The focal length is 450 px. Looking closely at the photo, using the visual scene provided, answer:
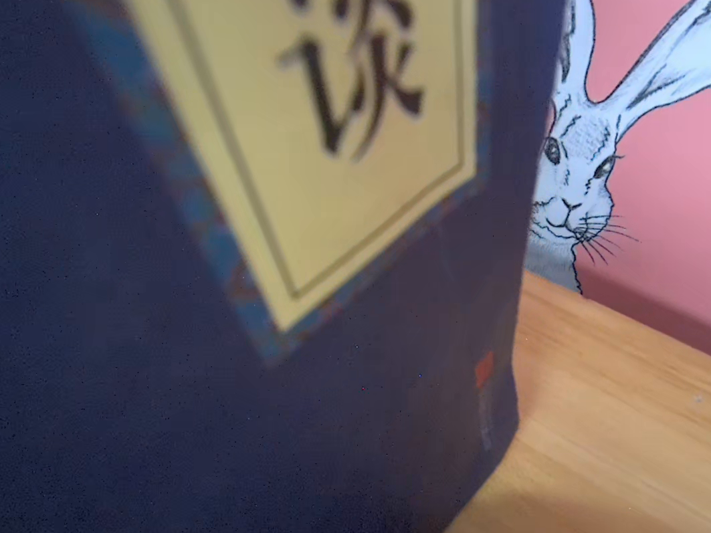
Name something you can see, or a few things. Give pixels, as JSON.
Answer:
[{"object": "outermost navy book", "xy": [85, 313]}]

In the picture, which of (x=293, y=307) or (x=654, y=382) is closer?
(x=293, y=307)

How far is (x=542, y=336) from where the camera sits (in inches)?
5.28

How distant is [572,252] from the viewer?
1.036ft

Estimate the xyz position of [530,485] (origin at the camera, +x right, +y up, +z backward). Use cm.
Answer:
(4.4, -5.2, -10.5)

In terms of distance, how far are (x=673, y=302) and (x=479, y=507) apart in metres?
0.271

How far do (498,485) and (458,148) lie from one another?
8.3 cm

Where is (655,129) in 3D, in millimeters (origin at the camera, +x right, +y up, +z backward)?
(173, 75, -240)

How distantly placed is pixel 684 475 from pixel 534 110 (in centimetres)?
9.9

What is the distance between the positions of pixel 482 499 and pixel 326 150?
0.091 metres

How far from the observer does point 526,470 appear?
0.352 ft

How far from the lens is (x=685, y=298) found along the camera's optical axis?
0.912 feet

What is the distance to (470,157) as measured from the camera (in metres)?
0.065

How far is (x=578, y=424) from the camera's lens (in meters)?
0.113

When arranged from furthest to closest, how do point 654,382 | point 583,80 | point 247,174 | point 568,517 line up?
point 583,80 → point 654,382 → point 568,517 → point 247,174

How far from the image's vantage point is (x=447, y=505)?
0.095 metres

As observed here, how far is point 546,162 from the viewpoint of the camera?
0.957 feet

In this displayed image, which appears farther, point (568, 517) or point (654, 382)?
point (654, 382)
